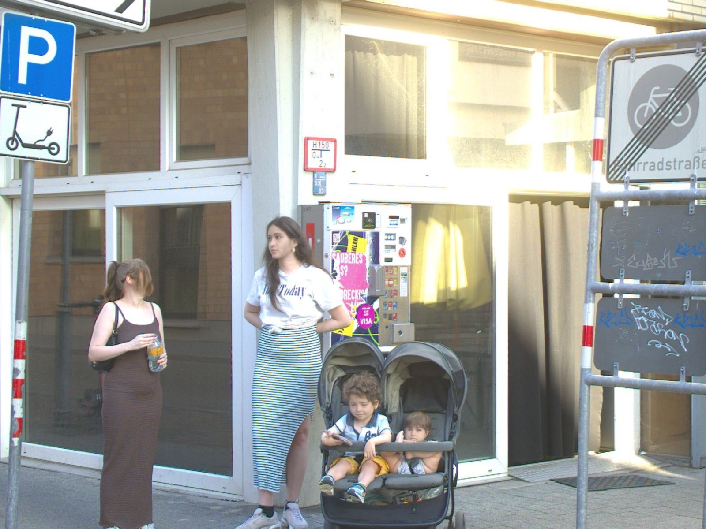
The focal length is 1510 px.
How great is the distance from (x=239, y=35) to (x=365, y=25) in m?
0.81

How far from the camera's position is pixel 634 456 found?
37.0 ft

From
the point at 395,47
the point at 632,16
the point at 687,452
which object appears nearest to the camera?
the point at 395,47

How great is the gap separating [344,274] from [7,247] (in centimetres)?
369

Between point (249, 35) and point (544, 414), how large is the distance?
133 inches

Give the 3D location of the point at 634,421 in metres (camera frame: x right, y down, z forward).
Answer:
(2.10, 1.16, 11.30)

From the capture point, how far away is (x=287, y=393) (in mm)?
8388

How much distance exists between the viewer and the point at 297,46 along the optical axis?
8933 millimetres

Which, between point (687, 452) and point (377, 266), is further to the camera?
point (687, 452)

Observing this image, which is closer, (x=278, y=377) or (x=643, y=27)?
(x=278, y=377)

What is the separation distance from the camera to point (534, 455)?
10.7 meters

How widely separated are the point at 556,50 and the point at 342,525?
14.7ft

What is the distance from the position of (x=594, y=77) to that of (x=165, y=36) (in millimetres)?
3435

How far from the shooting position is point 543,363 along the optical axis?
34.9 ft

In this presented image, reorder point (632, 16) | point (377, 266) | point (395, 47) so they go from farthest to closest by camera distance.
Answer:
point (632, 16), point (395, 47), point (377, 266)

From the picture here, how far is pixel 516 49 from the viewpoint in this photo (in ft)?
33.9

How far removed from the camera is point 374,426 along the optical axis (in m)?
7.51

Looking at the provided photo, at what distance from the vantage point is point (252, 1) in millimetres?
8899

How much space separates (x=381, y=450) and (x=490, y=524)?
5.52 feet

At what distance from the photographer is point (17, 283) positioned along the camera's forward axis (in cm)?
1131

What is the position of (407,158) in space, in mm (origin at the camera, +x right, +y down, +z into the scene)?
(350, -674, 9716)

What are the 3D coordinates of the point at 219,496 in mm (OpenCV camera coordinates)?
(-841, 1456, 9557)
